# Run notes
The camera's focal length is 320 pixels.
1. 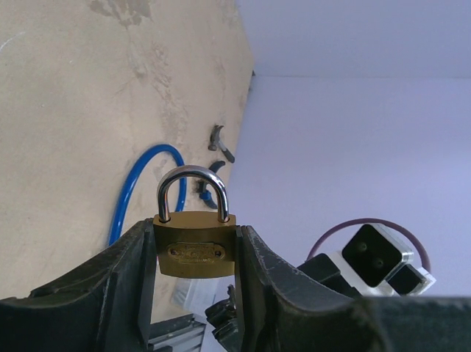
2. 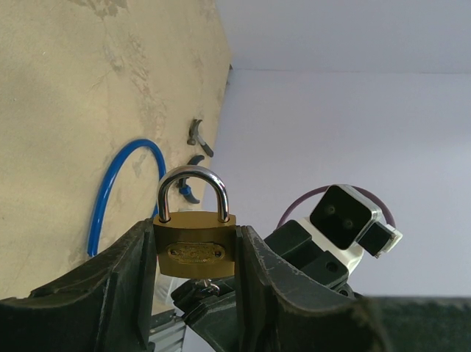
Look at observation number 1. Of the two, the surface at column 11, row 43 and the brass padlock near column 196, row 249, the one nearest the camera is the brass padlock near column 196, row 249.
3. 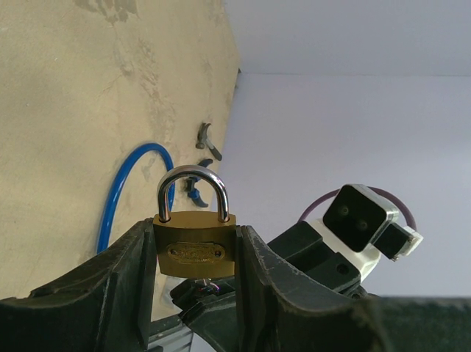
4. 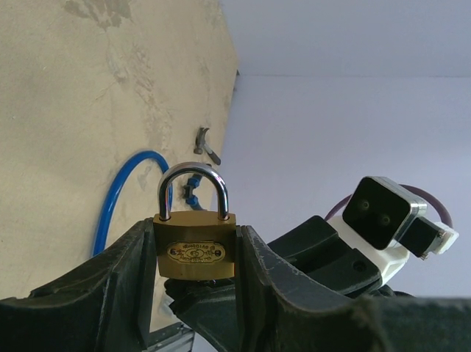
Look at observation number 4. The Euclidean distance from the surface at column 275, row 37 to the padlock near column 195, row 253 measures 77.5 cm.
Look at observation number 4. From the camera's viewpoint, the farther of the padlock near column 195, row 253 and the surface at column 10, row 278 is the surface at column 10, row 278.
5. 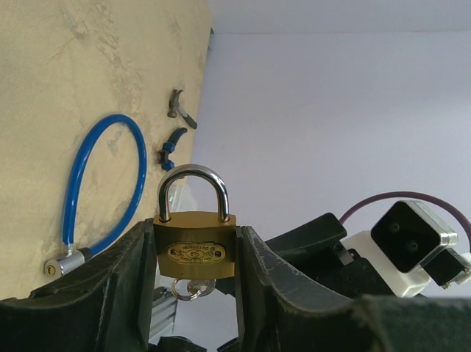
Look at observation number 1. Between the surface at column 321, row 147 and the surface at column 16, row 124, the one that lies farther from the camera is the surface at column 321, row 147.
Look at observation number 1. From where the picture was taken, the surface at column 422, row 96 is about 85.5 cm away.
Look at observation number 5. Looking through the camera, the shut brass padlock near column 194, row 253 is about 13.3 cm away.
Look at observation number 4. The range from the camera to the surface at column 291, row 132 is 88.4 cm.
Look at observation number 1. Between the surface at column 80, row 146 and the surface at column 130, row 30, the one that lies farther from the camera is the surface at column 130, row 30.
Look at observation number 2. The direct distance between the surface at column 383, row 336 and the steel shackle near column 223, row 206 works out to 10.4 cm.
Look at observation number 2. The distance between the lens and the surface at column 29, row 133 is 28.7 cm.
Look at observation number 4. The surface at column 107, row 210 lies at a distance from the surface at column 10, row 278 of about 13.3 cm.
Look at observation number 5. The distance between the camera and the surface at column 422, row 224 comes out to 22.9 cm.
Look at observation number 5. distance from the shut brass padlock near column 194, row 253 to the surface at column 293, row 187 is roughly 67.8 cm
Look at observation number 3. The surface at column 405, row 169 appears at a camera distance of 80.2 cm.
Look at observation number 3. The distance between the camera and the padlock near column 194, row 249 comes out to 13.3 cm.
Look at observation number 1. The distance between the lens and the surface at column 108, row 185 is 39.2 cm.
